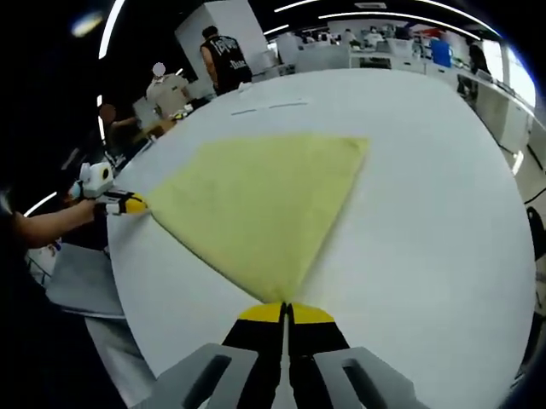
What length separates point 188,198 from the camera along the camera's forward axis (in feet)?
0.90

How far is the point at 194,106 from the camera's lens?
1.12m

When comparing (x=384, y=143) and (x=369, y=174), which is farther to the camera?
(x=384, y=143)

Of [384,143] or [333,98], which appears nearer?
[384,143]

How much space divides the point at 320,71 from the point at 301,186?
35.79 inches

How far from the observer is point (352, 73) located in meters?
0.53

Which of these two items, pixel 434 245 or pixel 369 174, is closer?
pixel 434 245

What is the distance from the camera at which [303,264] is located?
14.3cm

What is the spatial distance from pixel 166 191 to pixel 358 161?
37.0 centimetres

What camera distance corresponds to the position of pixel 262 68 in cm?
201.3

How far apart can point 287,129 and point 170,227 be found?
0.27 meters

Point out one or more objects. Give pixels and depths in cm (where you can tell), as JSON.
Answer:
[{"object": "garment", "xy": [260, 204], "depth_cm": 19.9}, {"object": "grey chair", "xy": [81, 281]}]

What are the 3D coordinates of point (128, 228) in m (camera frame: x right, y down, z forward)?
(-0.372, 0.025, 0.319)

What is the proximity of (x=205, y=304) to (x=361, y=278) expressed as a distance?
0.14 metres

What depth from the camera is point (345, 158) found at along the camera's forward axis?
0.689ft

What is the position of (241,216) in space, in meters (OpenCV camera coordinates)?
(-0.045, -0.003, 0.199)

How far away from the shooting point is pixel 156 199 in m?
0.33

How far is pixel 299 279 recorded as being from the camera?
139 millimetres
